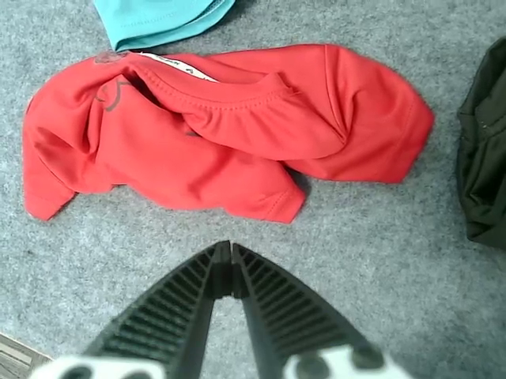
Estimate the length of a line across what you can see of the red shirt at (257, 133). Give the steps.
True size ≈ 28.7 cm
Edge pixels: (22, 133), (429, 133)
Size in the image = 429 − 22 = 407 px
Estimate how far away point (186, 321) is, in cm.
9.0
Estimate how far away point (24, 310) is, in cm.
30.1
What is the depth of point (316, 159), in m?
0.24
